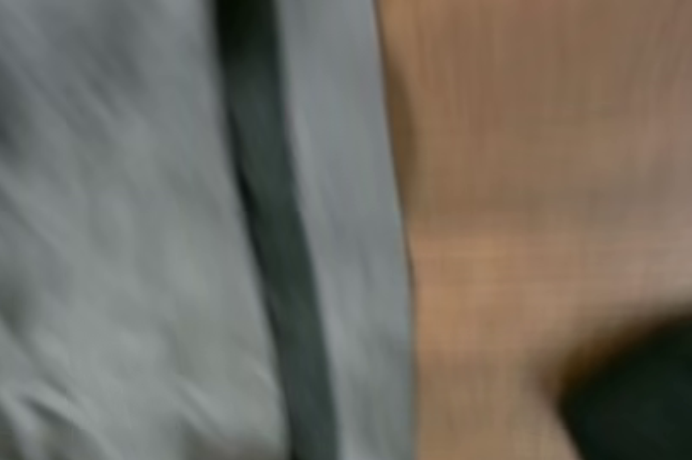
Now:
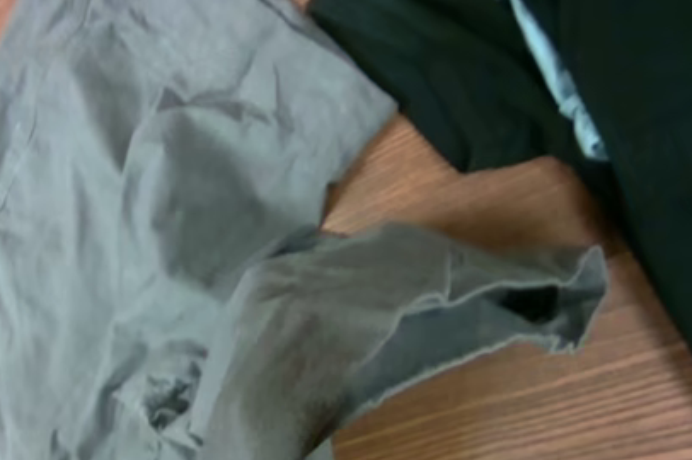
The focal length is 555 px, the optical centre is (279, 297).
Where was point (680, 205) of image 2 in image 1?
out of view
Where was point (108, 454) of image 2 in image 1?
out of view
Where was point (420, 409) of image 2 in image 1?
out of view
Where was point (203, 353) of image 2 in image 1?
out of view
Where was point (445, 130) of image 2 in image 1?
out of view
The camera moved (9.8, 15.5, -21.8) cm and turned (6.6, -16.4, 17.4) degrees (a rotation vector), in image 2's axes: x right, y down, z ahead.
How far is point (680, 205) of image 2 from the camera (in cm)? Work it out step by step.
In image 1: out of view, so can't triangulate
Estimated depth ≈ 24.0 cm
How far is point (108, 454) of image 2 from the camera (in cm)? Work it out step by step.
In image 1: out of view, so can't triangulate
Estimated depth ≈ 42.2 cm
